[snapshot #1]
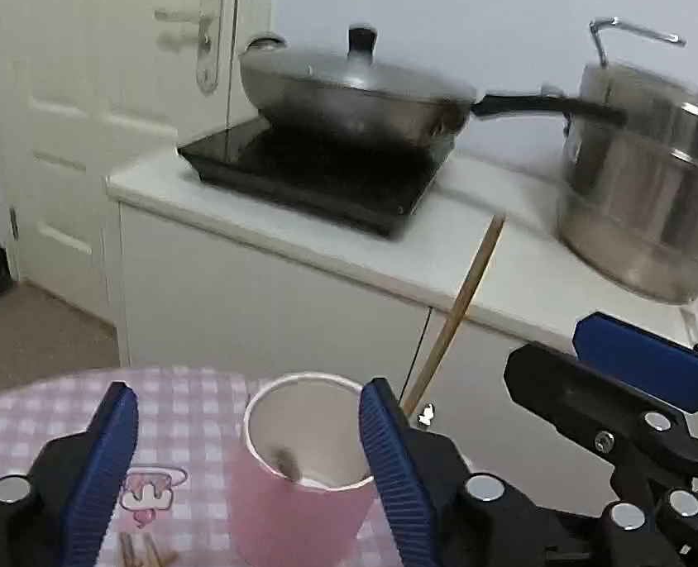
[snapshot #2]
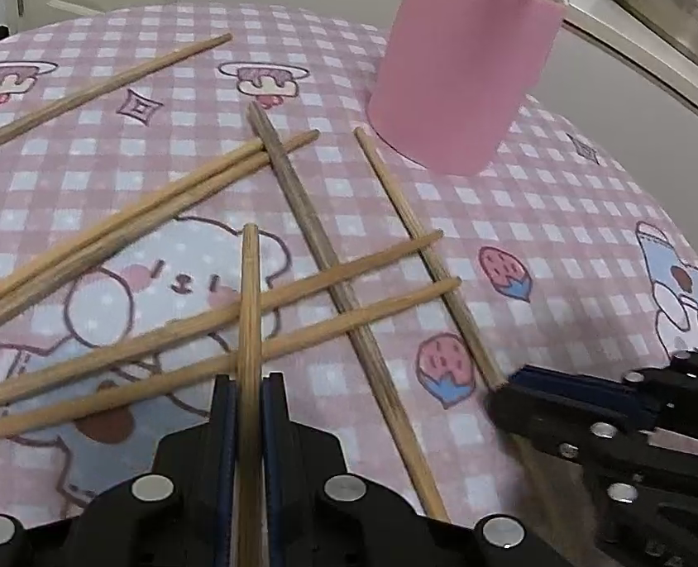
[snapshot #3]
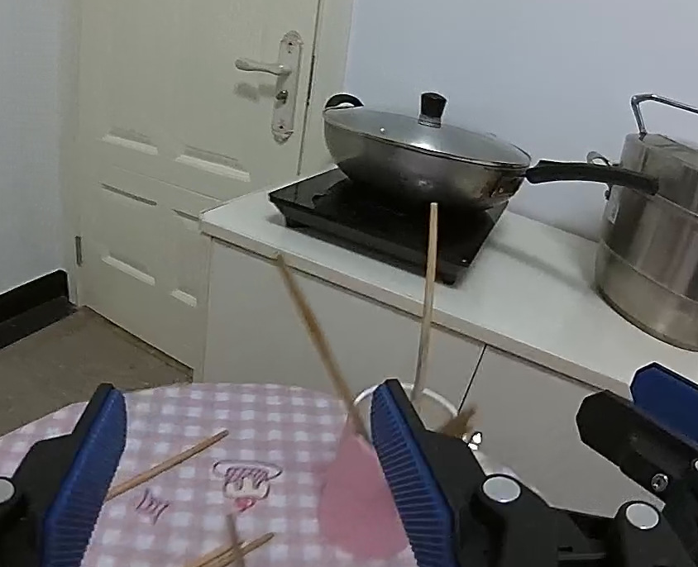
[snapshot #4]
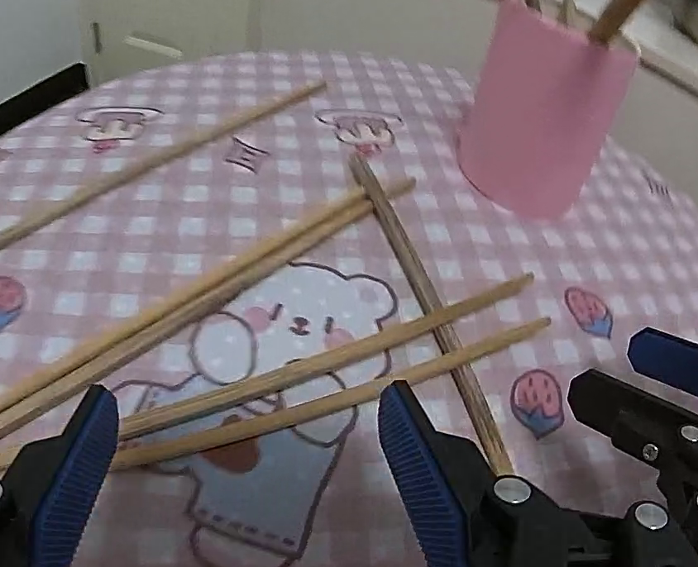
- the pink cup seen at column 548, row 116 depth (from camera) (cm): 23.5
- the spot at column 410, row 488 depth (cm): 9.9
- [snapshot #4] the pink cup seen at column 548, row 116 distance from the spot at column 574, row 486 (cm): 17.0
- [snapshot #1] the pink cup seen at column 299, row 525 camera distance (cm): 23.8
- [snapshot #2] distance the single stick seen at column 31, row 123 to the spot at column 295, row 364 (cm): 17.3
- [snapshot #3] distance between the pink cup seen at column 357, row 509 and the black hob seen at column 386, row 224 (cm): 40.5
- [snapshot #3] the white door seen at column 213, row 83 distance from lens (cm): 115.5
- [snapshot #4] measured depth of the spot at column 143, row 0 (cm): 122.2
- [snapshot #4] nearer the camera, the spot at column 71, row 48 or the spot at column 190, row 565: spot at column 190, row 565
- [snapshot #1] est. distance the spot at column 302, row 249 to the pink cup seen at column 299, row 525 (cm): 30.8
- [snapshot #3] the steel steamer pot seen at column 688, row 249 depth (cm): 53.6
